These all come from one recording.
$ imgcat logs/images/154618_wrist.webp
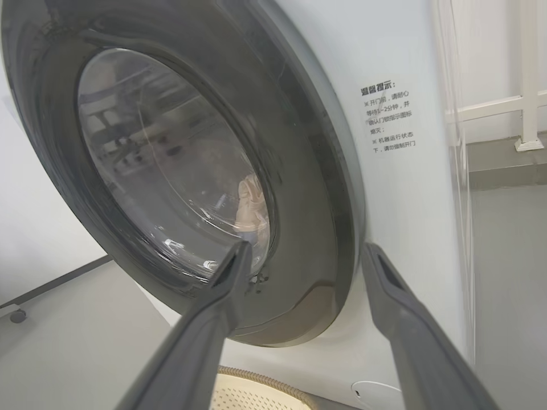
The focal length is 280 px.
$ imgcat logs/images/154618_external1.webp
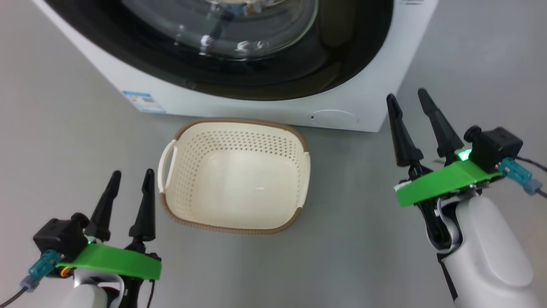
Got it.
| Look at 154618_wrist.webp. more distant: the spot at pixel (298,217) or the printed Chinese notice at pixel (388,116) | spot at pixel (298,217) |
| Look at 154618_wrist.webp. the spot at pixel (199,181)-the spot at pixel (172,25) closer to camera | spot at pixel (172,25) |
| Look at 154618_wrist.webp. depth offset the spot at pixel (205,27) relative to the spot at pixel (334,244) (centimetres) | -3.2 |
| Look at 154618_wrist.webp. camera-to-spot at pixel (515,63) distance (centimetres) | 67.6 |
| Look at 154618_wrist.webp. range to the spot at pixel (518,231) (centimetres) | 59.7 |
